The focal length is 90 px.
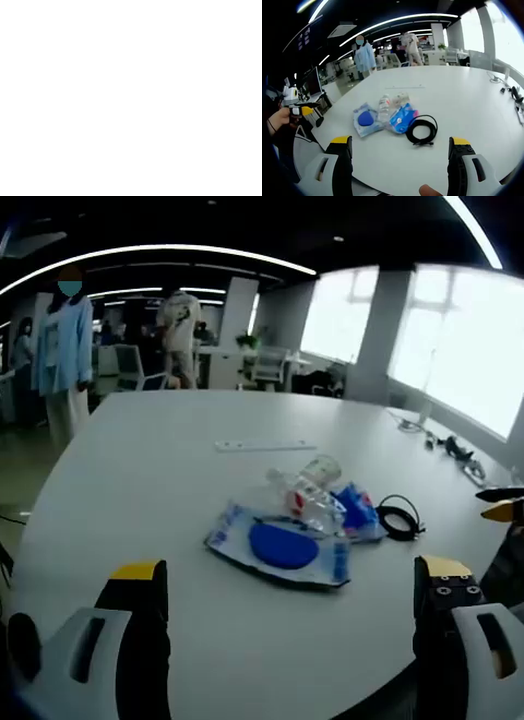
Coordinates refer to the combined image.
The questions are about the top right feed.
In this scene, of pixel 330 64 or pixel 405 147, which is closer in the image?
pixel 405 147

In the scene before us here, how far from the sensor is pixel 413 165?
0.192m

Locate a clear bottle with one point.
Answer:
(383, 107)

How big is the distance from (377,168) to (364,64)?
182.3cm

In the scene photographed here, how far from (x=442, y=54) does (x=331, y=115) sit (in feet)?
11.209

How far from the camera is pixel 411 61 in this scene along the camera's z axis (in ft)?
7.516

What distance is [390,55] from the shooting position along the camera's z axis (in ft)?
7.693

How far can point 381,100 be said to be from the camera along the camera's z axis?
1.332 ft

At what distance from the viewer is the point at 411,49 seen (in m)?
2.013

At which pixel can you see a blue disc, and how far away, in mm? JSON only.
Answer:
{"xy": [366, 119], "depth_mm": 379}

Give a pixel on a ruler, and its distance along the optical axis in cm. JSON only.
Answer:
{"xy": [405, 87], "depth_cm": 59.6}

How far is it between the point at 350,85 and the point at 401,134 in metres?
3.931

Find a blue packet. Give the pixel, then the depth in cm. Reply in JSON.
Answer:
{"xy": [402, 117], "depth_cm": 33.3}

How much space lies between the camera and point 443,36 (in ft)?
12.037

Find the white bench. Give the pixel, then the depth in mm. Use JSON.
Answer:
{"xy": [458, 98], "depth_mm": 385}

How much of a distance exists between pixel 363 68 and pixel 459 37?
15.005 feet

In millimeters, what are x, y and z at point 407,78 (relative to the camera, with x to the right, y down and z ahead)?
(79, -185, 728)

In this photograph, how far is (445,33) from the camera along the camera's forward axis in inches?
139.98

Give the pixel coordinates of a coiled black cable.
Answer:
[422, 130]

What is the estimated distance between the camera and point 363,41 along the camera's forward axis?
1.396m

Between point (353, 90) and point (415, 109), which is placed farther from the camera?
point (353, 90)

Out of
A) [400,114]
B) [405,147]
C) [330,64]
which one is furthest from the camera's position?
[330,64]

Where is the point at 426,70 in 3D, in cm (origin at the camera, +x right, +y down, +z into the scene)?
(29.1, -30.1, 82.2)
